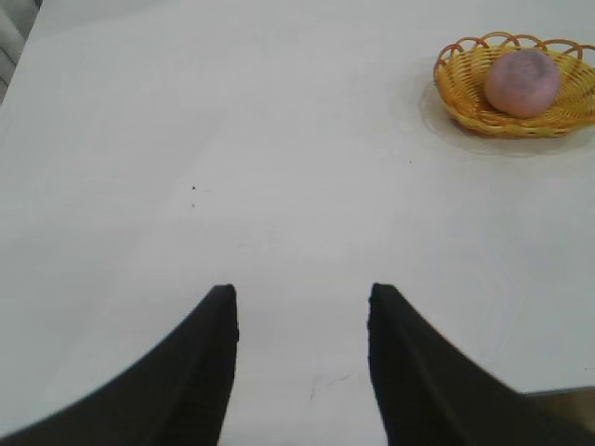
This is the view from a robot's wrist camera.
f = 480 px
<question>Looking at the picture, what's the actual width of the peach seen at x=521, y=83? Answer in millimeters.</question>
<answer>63 mm</answer>
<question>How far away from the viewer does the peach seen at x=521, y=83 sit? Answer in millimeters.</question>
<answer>423 mm</answer>
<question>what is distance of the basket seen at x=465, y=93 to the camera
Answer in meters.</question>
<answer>0.463 m</answer>
